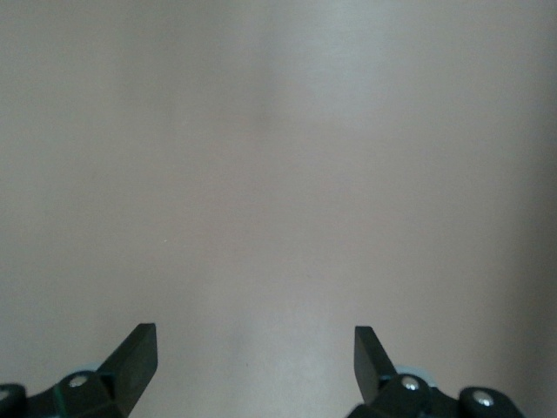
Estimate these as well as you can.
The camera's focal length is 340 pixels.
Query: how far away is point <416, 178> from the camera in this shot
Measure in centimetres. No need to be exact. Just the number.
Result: 39
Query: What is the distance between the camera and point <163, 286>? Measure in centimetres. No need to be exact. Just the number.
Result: 39
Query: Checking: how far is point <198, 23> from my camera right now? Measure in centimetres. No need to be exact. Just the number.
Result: 37
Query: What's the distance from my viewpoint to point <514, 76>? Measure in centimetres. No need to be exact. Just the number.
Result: 39
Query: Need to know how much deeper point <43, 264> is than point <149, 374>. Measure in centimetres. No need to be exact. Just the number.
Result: 24
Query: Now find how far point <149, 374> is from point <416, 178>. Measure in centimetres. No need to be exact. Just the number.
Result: 35
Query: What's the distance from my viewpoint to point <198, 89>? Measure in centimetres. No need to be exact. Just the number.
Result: 37
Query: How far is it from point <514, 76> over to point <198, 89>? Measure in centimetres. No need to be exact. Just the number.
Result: 36
